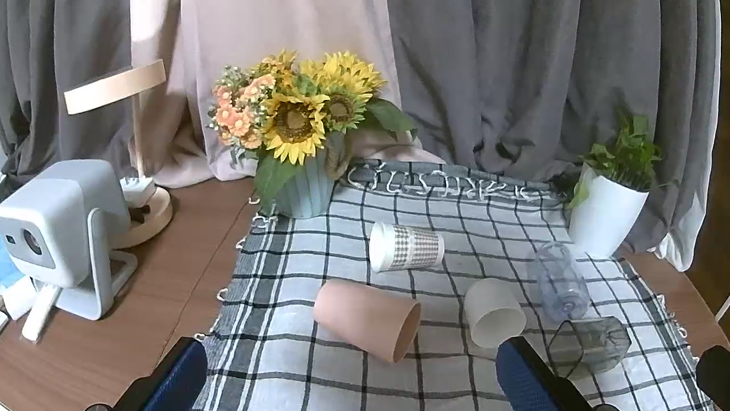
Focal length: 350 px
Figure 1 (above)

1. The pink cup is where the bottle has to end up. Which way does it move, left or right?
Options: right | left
left
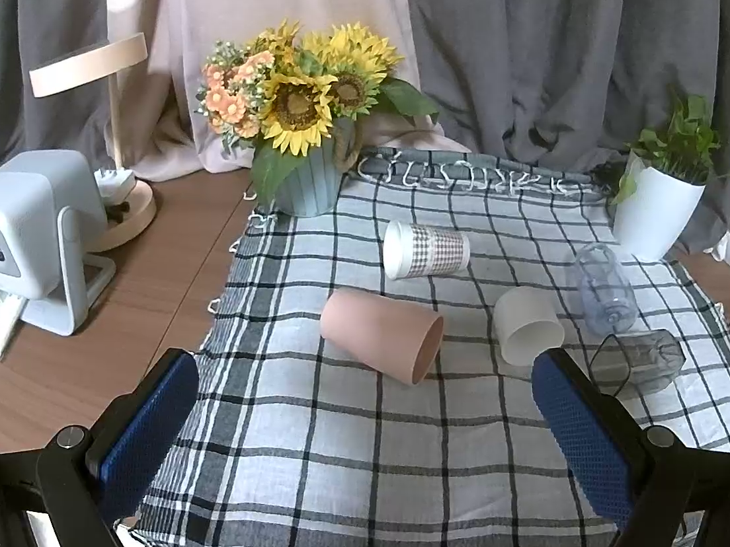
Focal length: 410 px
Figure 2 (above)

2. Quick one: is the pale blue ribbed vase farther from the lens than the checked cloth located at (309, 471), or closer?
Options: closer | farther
farther
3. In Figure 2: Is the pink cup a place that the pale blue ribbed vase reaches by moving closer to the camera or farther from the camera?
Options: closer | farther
closer
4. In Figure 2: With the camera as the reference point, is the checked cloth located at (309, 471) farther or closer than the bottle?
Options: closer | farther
closer
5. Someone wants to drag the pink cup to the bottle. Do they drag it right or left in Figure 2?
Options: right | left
right
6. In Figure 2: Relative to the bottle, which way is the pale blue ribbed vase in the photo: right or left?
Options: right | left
left
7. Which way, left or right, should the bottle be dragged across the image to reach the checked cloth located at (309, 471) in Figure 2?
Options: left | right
left
